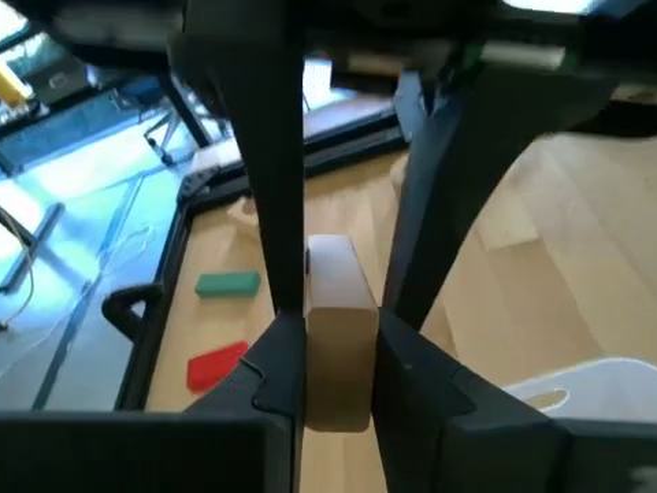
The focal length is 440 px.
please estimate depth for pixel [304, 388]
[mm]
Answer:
Close to 78 mm.
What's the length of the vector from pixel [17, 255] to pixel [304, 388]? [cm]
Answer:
Just about 331.1 cm.
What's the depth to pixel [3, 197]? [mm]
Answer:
It's roughly 3386 mm from the lens.
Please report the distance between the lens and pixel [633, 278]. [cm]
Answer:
Depth: 34.8 cm.
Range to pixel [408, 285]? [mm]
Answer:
Pixel [408, 285] sits about 115 mm away.
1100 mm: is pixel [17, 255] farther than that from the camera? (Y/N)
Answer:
Y
